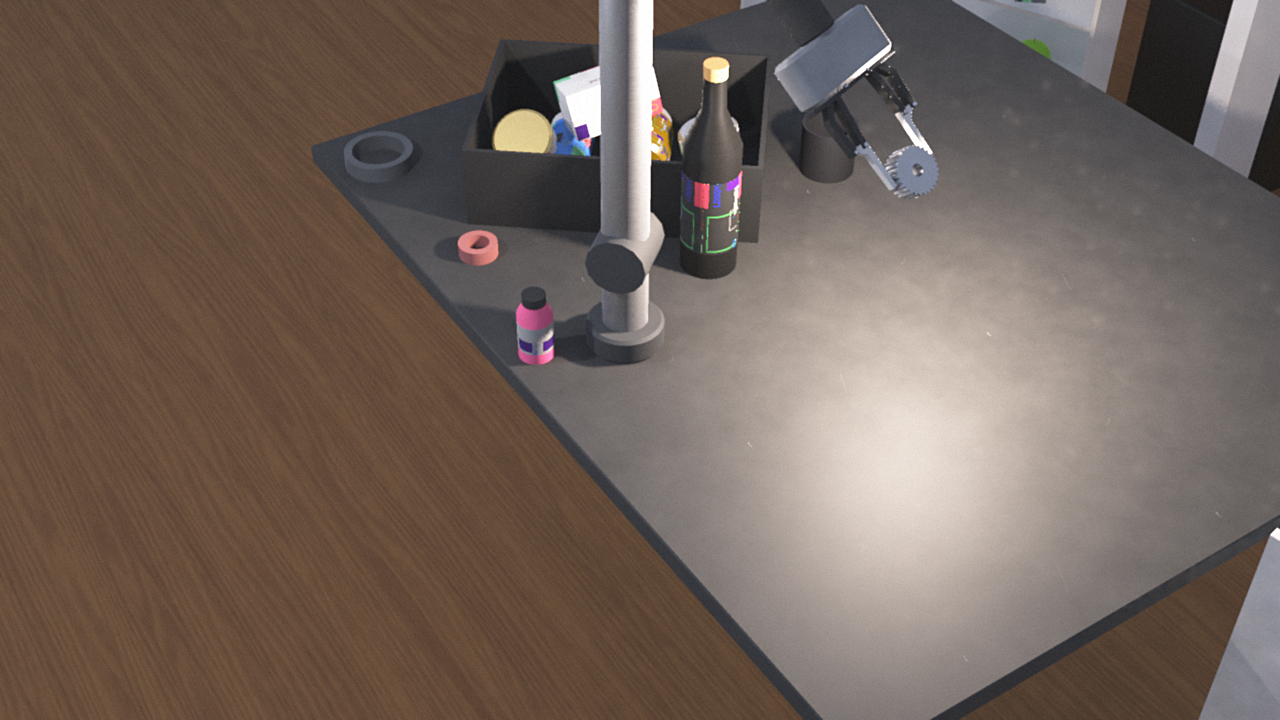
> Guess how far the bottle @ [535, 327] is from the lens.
6.2 ft
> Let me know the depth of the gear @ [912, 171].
5.6 ft
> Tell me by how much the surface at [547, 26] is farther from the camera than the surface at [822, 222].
7.7 ft
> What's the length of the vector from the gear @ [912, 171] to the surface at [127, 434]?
6.7 ft
